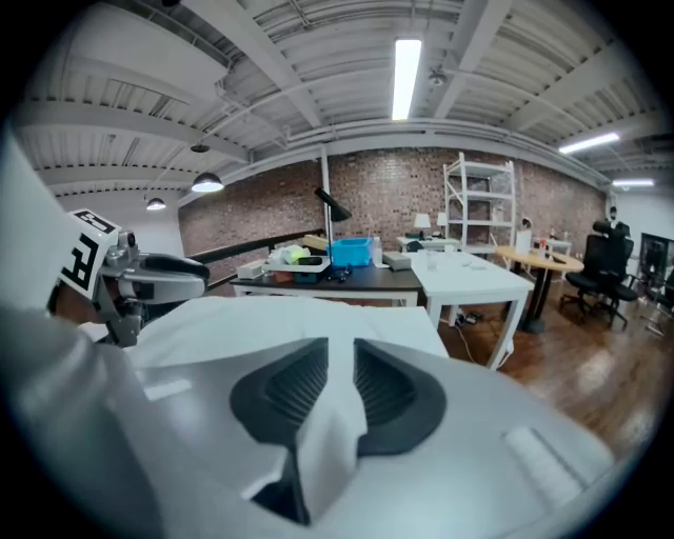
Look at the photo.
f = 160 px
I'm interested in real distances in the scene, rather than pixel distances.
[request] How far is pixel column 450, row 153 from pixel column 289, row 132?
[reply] 111.2 inches
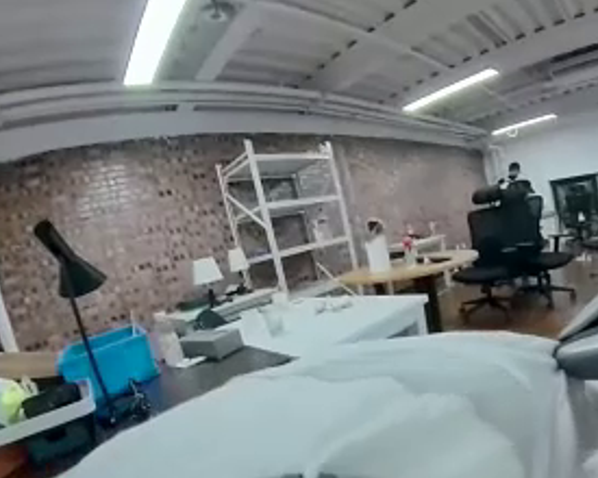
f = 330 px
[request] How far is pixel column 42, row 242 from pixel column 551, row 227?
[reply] 270.3 inches
